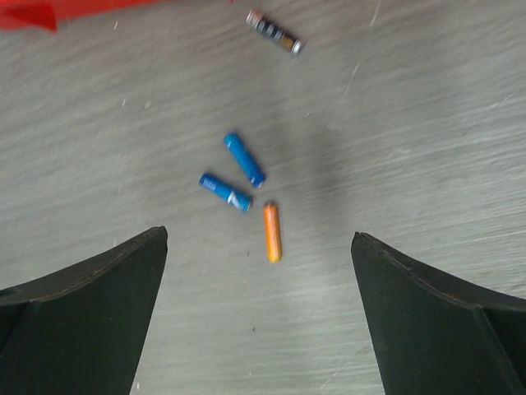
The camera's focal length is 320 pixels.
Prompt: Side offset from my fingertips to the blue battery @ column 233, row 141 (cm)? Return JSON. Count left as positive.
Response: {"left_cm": 2.0}

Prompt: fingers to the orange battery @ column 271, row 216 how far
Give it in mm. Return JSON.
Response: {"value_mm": 85}

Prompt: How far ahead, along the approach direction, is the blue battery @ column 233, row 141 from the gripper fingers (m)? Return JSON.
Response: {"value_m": 0.096}

